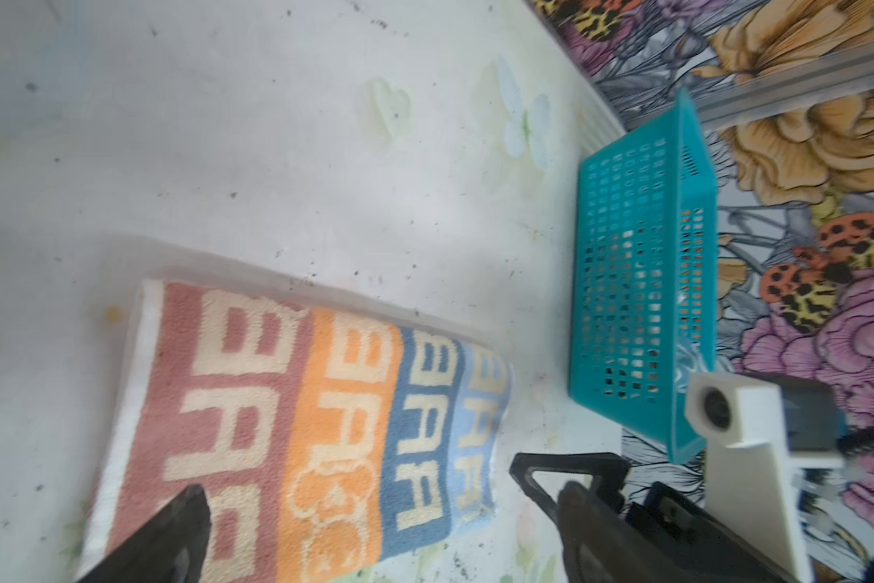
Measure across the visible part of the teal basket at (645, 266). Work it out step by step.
Actual span ~ 30.0 cm
Edges: (639, 434), (652, 120)
Apparent span = sqrt((652 - 639)**2 + (434 - 120)**2) = 314 px
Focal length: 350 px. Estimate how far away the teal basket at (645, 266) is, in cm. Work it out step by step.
Depth = focal length * actual span / apparent span = 350 * 30.0 / 314 = 33.4 cm
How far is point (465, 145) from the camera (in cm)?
29.1
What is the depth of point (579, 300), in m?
0.418
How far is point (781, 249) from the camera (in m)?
0.501
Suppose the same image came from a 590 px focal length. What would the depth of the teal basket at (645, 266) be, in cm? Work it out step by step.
Depth = focal length * actual span / apparent span = 590 * 30.0 / 314 = 56.4 cm
